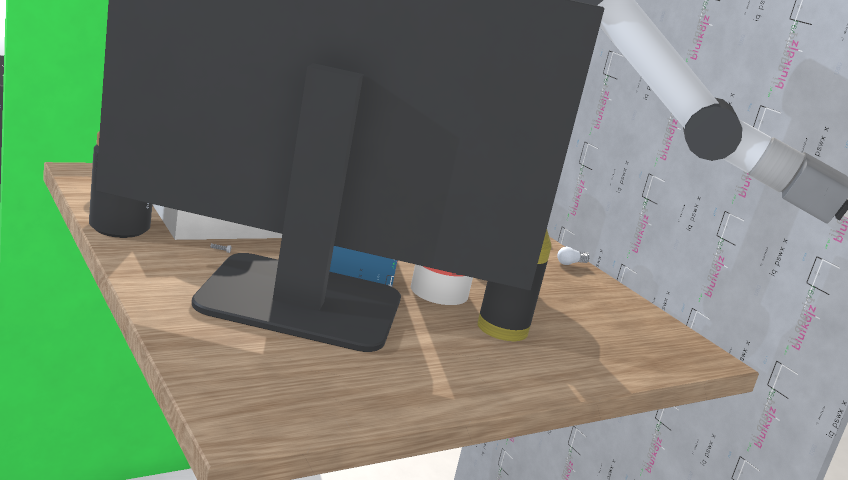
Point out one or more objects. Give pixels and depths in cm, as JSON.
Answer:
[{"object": "bulb", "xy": [572, 256], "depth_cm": 132.0}]

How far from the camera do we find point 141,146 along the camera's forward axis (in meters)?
1.001

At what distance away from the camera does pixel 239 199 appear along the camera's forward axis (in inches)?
39.70

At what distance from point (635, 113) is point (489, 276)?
2.286 feet

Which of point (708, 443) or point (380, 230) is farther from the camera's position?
point (708, 443)

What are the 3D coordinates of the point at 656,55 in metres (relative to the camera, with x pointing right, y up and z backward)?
(0.293, 0.233, -1.125)

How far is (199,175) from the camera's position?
1.004 metres

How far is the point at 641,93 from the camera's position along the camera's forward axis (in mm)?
1561

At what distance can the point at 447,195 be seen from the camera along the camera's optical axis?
977mm

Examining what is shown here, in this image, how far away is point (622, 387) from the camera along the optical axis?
1007 millimetres

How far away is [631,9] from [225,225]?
0.587 m

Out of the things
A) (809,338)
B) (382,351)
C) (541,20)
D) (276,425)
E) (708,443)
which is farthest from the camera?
(708,443)

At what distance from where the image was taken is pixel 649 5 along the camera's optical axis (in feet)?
5.051

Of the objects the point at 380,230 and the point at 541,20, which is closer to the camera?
the point at 541,20

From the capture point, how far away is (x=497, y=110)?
3.082 feet

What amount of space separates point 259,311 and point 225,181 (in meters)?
0.152

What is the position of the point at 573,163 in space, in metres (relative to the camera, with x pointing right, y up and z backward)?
(0.287, 0.147, -1.713)

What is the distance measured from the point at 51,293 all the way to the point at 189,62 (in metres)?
0.950
